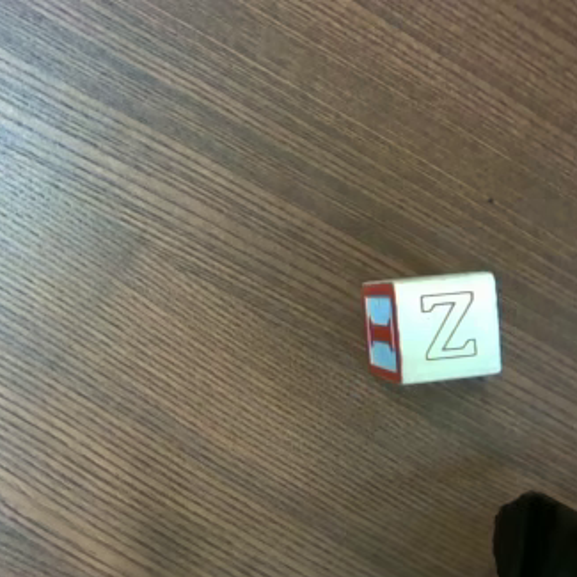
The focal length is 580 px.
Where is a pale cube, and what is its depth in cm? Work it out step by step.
Position in the image: (432, 313)
Opposite edges: (368, 335), (497, 322)
Span in the image = √((497 − 368)² + (335 − 322)²) = 130 px
True span ≈ 3.7 cm
Depth = focal length × true span ÷ span in the image = 580 × 3.7 ÷ 130 = 16.5 cm
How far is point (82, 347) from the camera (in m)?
0.185
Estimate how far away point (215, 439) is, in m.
0.190
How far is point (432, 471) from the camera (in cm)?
19.7
